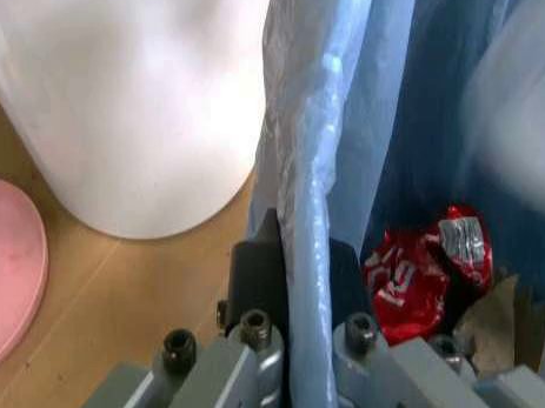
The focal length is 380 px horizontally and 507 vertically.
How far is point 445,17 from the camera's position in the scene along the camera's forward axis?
0.196 m

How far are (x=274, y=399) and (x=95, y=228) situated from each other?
1.465ft

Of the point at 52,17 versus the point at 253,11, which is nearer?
the point at 52,17

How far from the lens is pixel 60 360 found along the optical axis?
1.361ft

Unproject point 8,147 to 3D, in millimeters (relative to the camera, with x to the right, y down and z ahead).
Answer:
(-373, -60, 522)

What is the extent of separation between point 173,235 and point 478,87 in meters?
0.383

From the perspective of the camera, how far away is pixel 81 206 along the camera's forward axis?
1.477ft

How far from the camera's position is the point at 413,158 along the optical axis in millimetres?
240

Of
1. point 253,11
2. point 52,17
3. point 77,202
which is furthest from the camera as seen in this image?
point 77,202

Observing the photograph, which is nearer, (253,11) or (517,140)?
(517,140)

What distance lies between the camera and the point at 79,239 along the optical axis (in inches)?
18.81

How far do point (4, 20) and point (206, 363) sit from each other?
303 mm

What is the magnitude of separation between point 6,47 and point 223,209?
0.285 metres

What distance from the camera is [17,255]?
0.439m

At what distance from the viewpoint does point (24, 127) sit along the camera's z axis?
37.7 centimetres

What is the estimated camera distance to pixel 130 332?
438mm

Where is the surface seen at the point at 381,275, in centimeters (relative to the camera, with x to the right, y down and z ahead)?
(6.6, 3.3, 23.4)

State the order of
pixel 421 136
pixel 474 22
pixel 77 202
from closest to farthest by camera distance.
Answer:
pixel 474 22 < pixel 421 136 < pixel 77 202

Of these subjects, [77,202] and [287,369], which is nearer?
[287,369]

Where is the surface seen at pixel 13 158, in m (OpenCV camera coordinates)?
(-0.362, -0.048, 0.516)

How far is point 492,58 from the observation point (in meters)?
0.199

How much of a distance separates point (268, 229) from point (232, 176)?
36.8cm

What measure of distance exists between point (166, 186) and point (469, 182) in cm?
29.8
